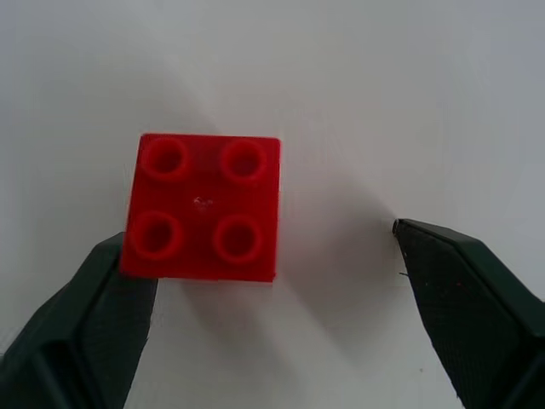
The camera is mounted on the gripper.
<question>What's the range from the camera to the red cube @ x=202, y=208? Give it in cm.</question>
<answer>6.9 centimetres or so.</answer>
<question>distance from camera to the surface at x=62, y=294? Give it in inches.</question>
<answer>2.5 inches, roughly.</answer>
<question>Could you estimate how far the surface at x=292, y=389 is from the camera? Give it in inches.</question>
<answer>That's 3.7 inches.</answer>
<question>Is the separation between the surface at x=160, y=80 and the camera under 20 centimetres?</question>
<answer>yes</answer>
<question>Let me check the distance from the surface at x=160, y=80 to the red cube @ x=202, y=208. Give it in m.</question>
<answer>Just about 0.062 metres.</answer>
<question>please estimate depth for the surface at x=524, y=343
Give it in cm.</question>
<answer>Depth: 5.7 centimetres.</answer>
